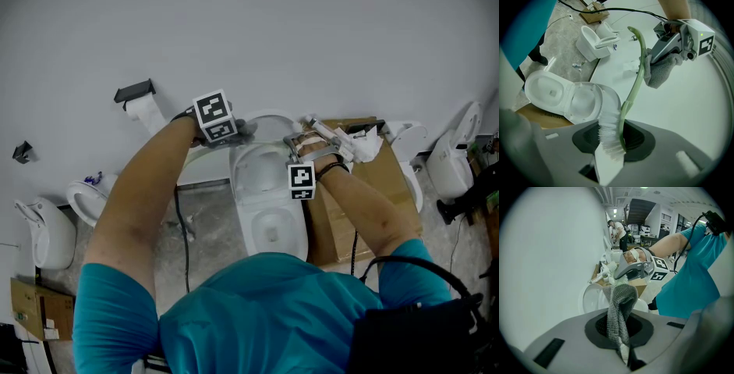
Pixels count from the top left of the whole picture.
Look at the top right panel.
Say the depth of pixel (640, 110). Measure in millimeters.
481 mm
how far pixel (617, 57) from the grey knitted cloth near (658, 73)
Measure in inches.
45.1 in
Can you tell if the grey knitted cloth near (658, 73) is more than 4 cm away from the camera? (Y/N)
Y
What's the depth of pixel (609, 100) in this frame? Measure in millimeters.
393 mm
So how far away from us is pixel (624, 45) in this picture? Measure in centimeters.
112.7 cm
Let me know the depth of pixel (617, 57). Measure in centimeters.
102.5 cm
